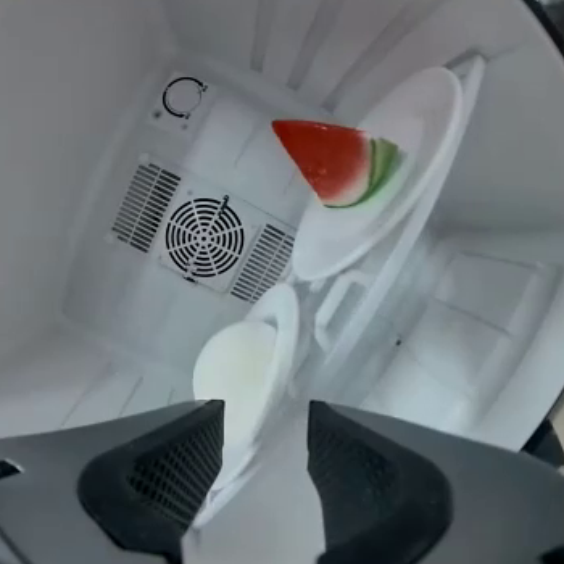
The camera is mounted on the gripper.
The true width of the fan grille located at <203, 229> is 0.083m.
